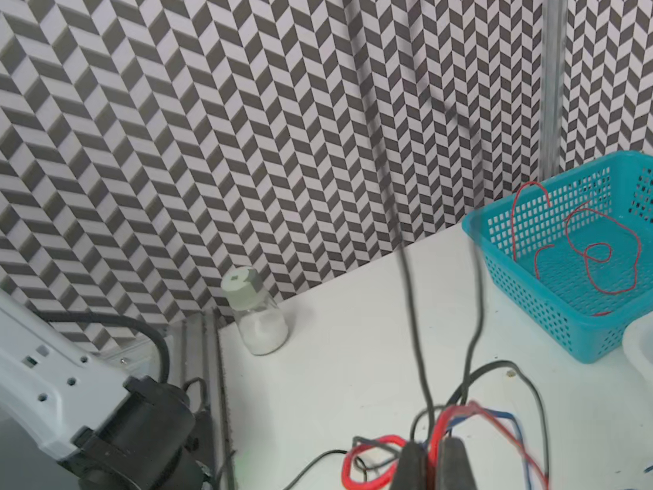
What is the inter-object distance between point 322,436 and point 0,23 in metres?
0.58

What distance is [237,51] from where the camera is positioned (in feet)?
1.90

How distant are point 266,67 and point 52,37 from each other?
0.24 metres

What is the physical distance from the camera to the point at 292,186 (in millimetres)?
682

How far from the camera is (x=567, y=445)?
0.38 meters

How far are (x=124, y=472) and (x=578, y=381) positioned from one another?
18.33 inches

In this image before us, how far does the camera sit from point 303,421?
1.692 feet

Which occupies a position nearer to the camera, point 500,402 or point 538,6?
point 500,402

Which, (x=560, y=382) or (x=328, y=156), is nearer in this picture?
(x=560, y=382)

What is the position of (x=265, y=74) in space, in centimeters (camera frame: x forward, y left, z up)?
(59.8, 8.2, 23.4)

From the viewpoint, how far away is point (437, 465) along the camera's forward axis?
0.08 metres

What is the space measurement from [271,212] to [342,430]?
0.35m

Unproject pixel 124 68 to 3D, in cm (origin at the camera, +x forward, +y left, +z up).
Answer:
(56.5, 25.1, 21.4)

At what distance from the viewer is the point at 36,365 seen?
33.7 centimetres

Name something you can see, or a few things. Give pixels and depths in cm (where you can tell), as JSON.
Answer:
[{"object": "white jar", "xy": [256, 314], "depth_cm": 59.0}, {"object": "red cable", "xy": [473, 409]}]

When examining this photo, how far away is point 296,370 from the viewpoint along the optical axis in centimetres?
58.9

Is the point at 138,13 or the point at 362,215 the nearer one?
the point at 138,13

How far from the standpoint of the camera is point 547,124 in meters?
0.74
